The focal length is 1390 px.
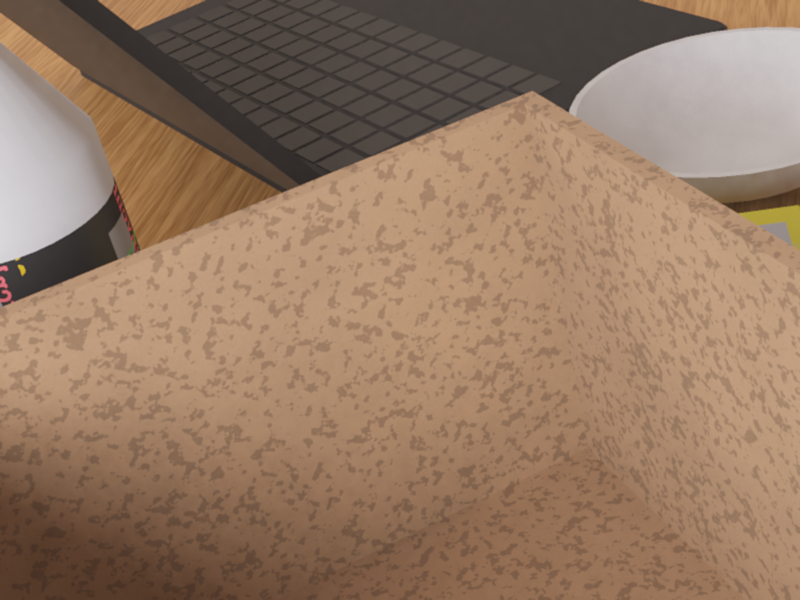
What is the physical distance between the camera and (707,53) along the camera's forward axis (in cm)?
59.1

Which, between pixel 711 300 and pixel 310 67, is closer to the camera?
pixel 711 300

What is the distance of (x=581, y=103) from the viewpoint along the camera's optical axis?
564 millimetres

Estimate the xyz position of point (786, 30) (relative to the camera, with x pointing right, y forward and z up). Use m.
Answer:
(0.161, 0.578, 0.112)

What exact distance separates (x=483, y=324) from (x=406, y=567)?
0.242 feet

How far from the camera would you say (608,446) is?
407 mm

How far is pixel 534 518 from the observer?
40.3cm

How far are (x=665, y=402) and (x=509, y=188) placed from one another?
2.75 inches

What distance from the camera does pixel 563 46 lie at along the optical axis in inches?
25.84

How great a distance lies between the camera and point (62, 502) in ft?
1.164

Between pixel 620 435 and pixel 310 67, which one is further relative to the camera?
pixel 310 67

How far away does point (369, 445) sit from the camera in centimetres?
38.9

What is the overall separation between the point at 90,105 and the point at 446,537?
1.418 feet

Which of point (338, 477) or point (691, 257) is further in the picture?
point (338, 477)

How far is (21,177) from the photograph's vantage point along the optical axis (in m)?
0.375

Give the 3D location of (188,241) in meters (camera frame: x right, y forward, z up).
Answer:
(-0.052, 0.339, 0.014)

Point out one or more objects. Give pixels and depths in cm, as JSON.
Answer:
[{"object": "laptop", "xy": [343, 67], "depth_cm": 69.1}]

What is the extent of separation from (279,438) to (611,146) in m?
0.119
